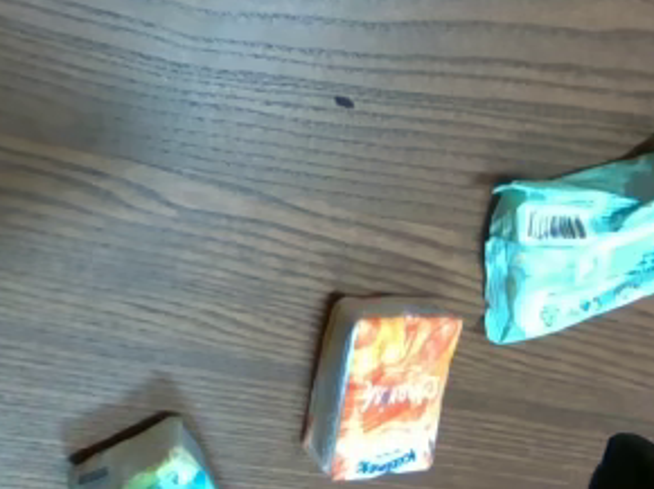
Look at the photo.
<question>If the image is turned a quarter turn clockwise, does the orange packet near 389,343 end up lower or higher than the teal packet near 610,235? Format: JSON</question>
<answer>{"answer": "higher"}</answer>
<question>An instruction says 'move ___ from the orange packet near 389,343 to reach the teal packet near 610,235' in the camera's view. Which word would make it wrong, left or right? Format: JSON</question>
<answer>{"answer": "left"}</answer>
